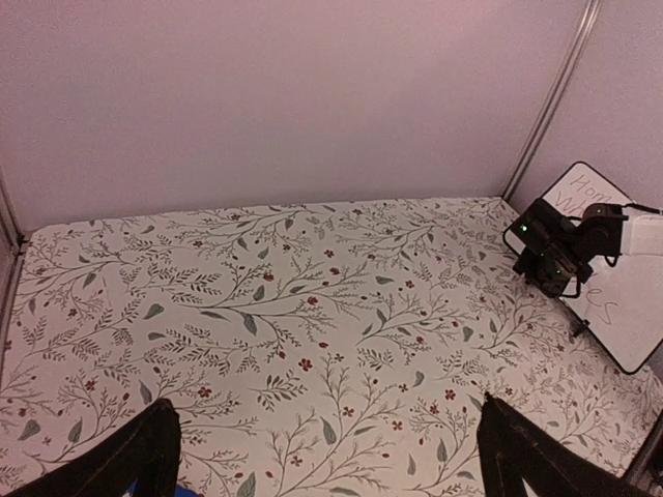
[request] Let me know whether the spot at pixel column 426, row 483 is farther from the camera than 20 inches.
Options: Yes | No
[reply] No
[request] What is the true 3D distance from the spot at pixel column 555, row 339 to the spot at pixel column 157, row 228?
Options: 28.6 inches | 9.7 inches | 16.6 inches
[reply] 28.6 inches
[request] Give me the depth of the spot at pixel column 243, row 80.
Options: 33.0 inches | 57.5 inches | 19.0 inches
[reply] 19.0 inches
[request] whats closer to the camera the spot at pixel column 157, row 228 or the spot at pixel column 387, row 364
Options: the spot at pixel column 387, row 364 | the spot at pixel column 157, row 228
[reply] the spot at pixel column 387, row 364
[request] Depth to the spot at pixel column 555, row 339, please.
Options: 32.5 inches | 14.0 inches | 49.4 inches | 21.3 inches
[reply] 21.3 inches
[request] How far is the spot at pixel column 118, row 183 from me, looking through this camera?
Options: 5.4 inches | 2.8 inches | 10.3 inches | 19.8 inches
[reply] 19.8 inches
